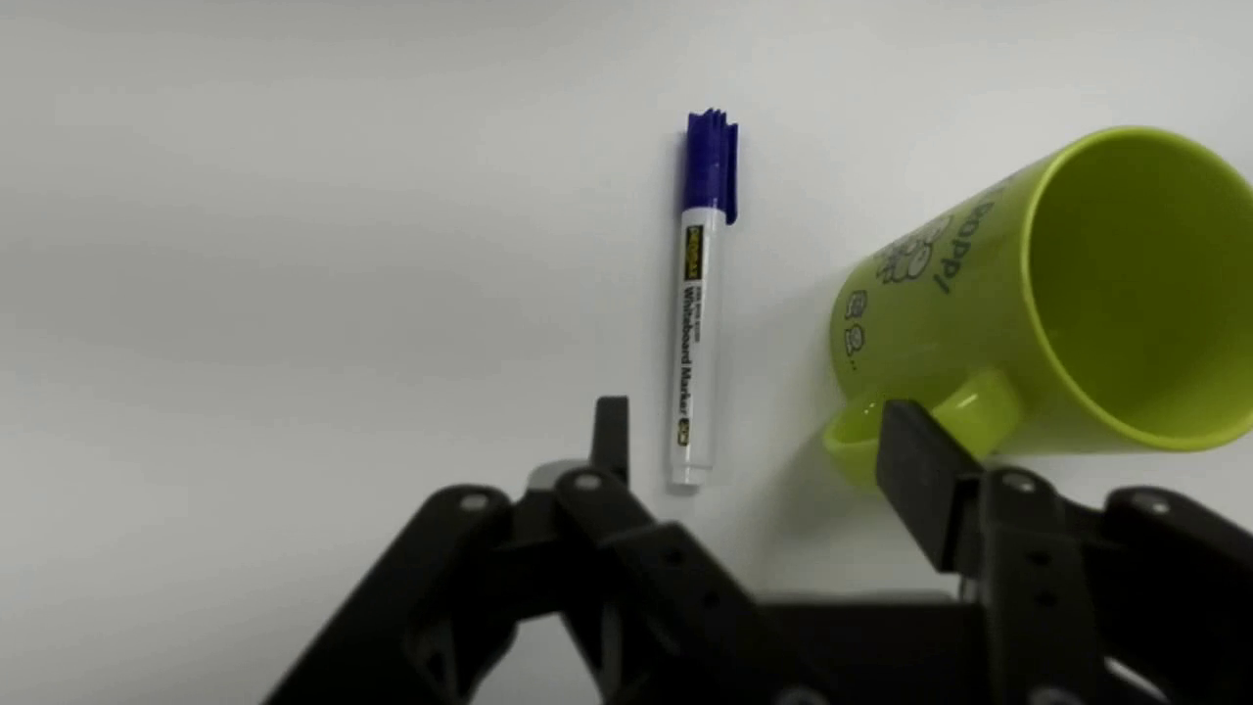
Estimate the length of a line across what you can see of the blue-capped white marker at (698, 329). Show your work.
True span ~ 13.0 cm
Edges: (686, 484), (717, 110)
Span in the image = sqrt((717 - 686)**2 + (484 - 110)**2) = 375 px
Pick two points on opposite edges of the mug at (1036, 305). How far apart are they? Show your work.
True span ~ 7.5 cm
Edges: (1022, 168), (1052, 452)
Span in the image = sqrt((1052 - 1022)**2 + (452 - 168)**2) = 286 px
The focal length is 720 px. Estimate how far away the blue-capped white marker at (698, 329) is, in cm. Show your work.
Depth = focal length * true span / span in the image = 720 * 13.0 / 375 = 25.0 cm
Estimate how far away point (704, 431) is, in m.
0.242
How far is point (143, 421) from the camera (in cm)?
20.7
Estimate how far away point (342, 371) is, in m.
0.222
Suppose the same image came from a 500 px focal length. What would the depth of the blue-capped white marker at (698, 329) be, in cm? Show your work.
Depth = focal length * true span / span in the image = 500 * 13.0 / 375 = 17.3 cm
